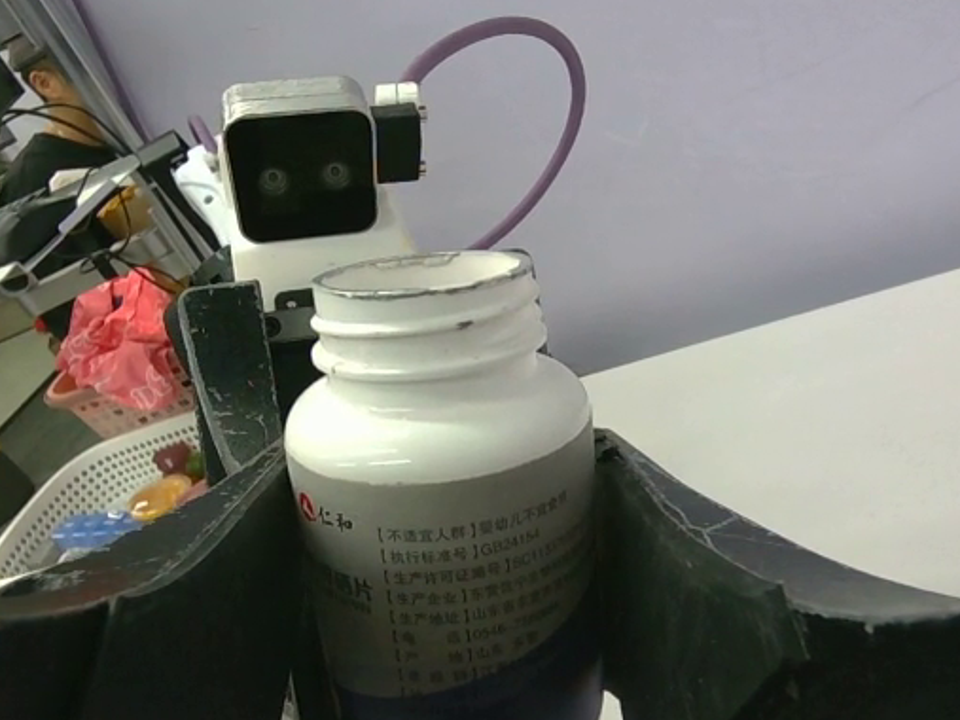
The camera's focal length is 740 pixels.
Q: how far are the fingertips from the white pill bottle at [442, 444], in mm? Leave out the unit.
46
